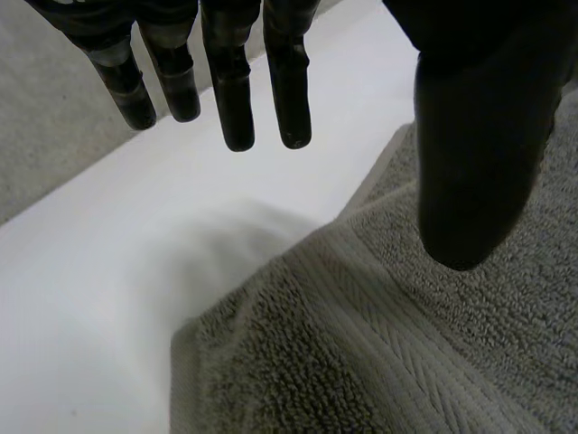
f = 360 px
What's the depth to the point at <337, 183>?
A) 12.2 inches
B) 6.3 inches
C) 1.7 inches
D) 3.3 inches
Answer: A)
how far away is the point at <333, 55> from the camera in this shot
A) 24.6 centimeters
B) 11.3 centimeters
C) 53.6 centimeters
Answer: C)
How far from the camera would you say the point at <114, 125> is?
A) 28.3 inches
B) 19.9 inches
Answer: B)
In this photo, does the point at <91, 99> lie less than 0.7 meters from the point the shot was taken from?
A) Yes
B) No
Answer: A)
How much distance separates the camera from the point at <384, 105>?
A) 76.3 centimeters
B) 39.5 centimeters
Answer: B)
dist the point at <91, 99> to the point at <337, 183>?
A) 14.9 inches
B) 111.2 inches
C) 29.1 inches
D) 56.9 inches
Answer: A)
